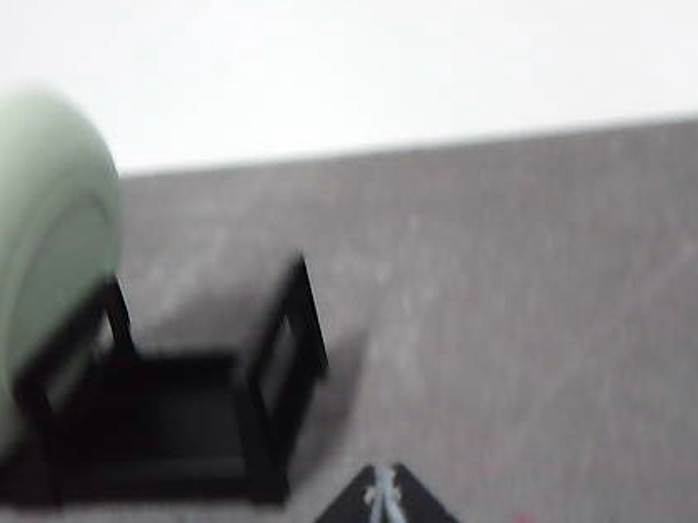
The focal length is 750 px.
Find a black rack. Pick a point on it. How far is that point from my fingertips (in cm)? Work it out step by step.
Where the fingertips would meet: at (384, 484), depth ≈ 13.4 cm
Black rack: at (192, 425), depth ≈ 41.5 cm
Ahead = object depth - fingertip depth = 41.5 - 13.4 = 28.1 cm
Right of the fingertips ≈ -10.6 cm
Down from the fingertips ≈ 2.2 cm
Total distance = √(ahead² + right² + down²) = √(28.1² + (-10.6)² + 2.2²) = 30.1 cm
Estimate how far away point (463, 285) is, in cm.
51.2
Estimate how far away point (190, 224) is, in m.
0.68
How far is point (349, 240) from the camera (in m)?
0.60
